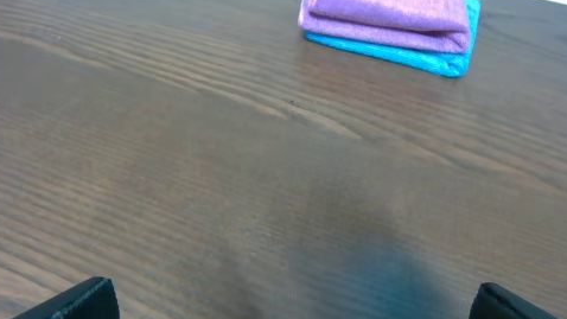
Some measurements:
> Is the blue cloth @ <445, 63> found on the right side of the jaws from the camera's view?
Yes
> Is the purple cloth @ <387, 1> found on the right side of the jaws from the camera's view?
Yes
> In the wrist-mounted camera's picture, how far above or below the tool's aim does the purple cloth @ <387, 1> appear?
Should be 5.1 cm up.
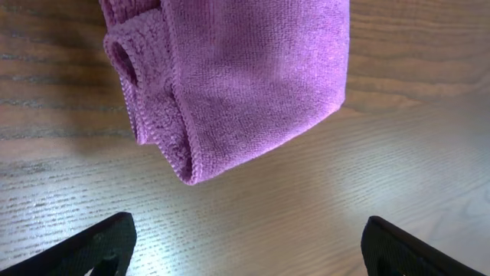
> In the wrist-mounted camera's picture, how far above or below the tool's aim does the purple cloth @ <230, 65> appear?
Should be 4.8 cm up.
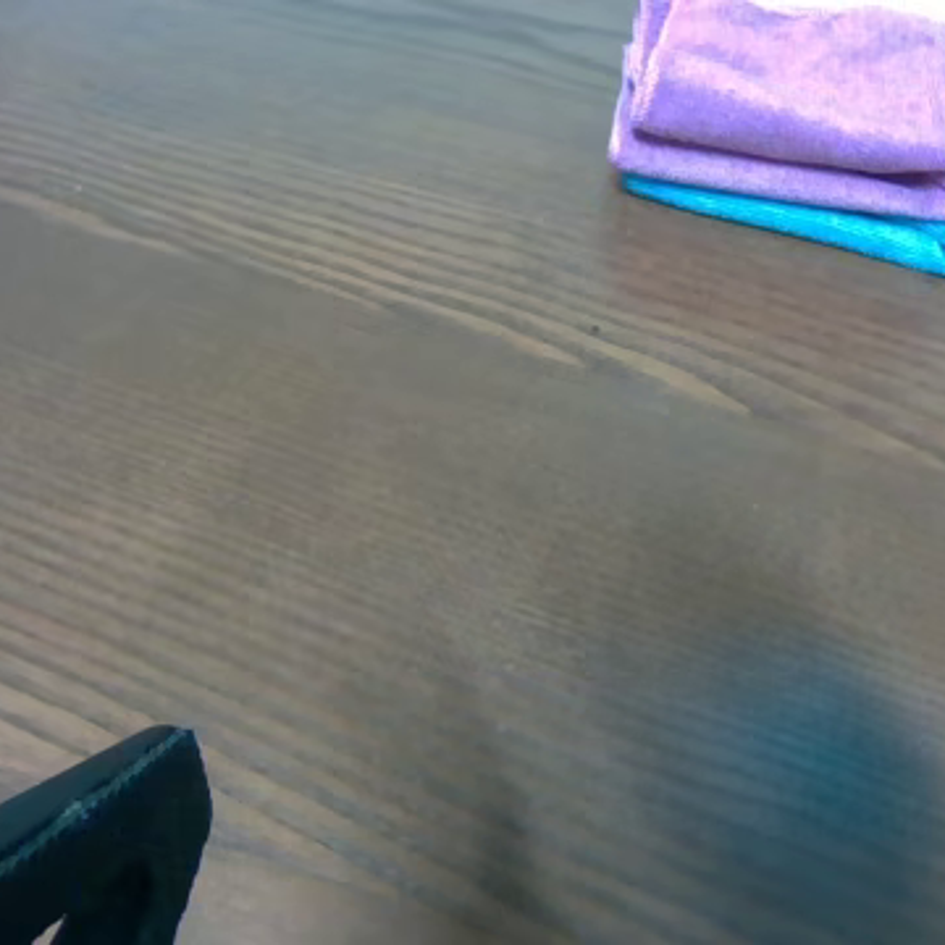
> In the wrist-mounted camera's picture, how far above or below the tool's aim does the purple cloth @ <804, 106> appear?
Should be 5.5 cm up.
